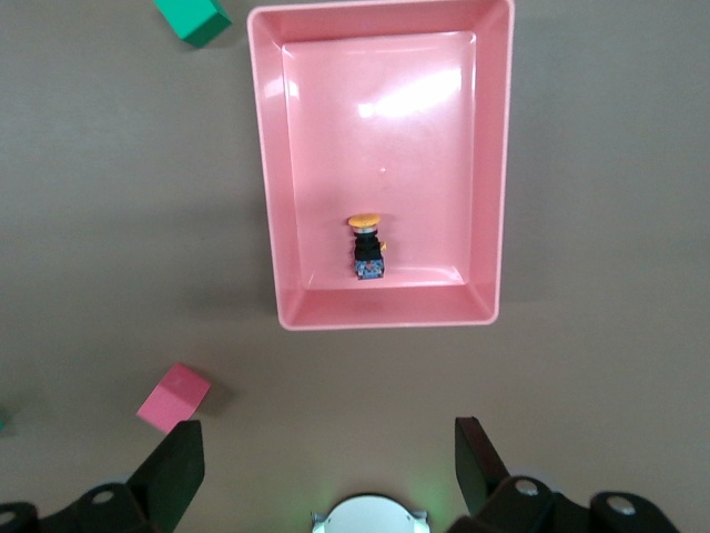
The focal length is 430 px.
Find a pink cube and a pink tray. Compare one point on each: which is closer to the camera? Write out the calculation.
Pink cube: pixel (173, 400), depth ≈ 56.7 cm
Pink tray: pixel (383, 94), depth ≈ 49.4 cm
Depths: 49.4 < 56.7
Closer: pink tray
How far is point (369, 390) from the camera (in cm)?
61.7
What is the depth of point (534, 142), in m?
0.504
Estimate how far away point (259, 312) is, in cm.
58.7
